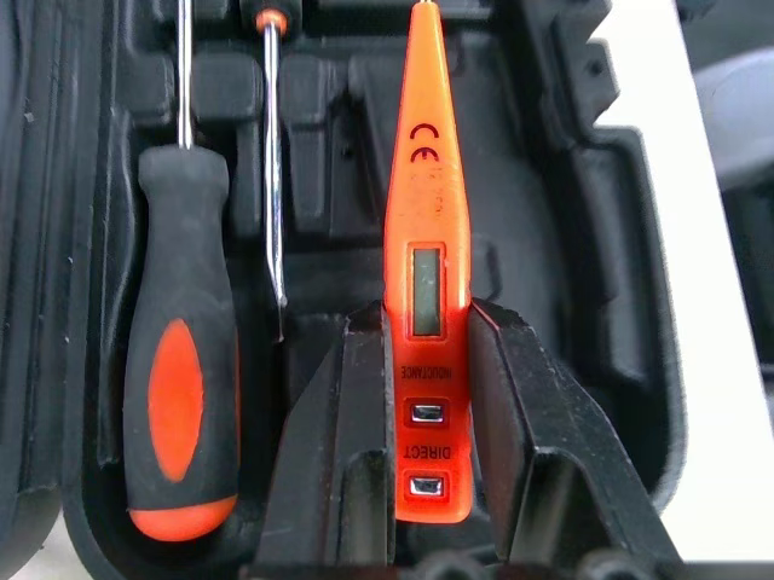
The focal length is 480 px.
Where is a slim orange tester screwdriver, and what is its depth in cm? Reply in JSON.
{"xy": [426, 242], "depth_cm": 9.1}
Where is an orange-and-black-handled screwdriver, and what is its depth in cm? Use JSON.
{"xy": [183, 400], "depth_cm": 10.0}
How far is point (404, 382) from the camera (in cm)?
9.0
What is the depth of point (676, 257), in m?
0.147
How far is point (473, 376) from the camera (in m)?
0.086
